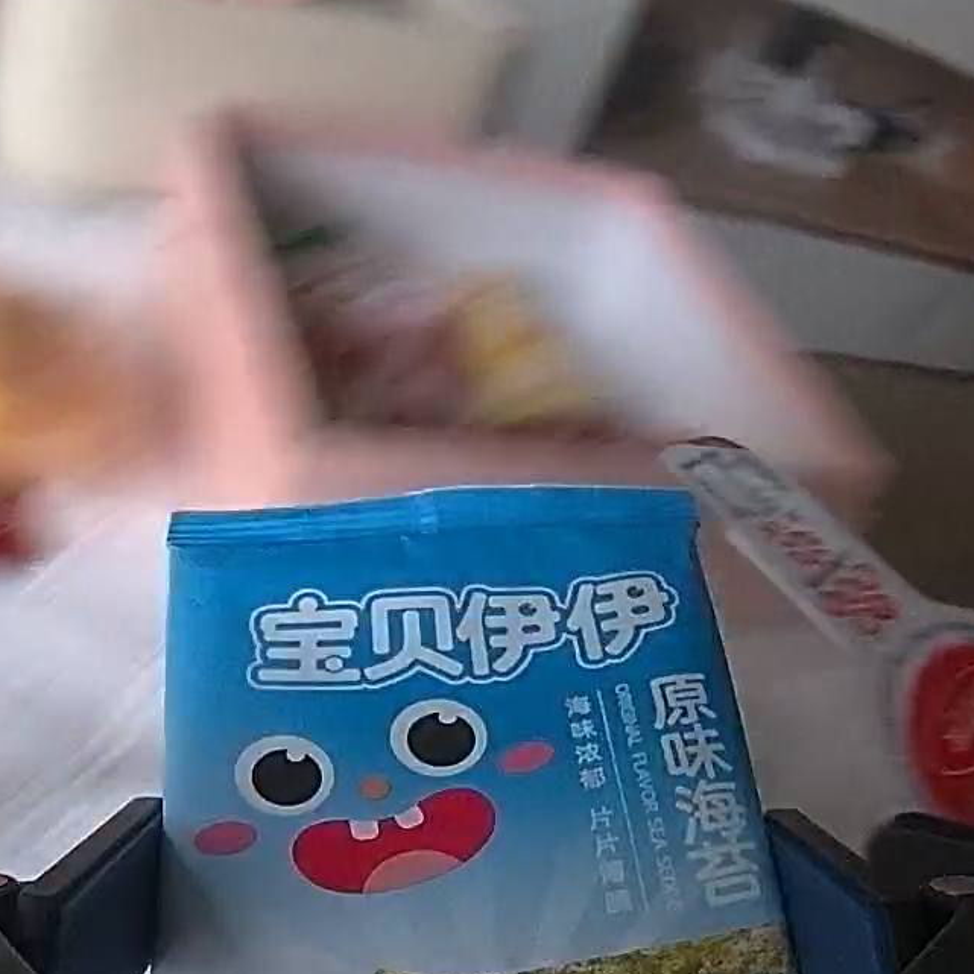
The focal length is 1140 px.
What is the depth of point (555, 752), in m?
0.134
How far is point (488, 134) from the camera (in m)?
0.465
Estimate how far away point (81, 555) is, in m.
0.293
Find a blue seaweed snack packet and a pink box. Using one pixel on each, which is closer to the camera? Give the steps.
Blue seaweed snack packet: at (470, 882), depth ~ 12.5 cm
Pink box: at (672, 333), depth ~ 43.4 cm
Depths: 12.5 < 43.4
Answer: blue seaweed snack packet
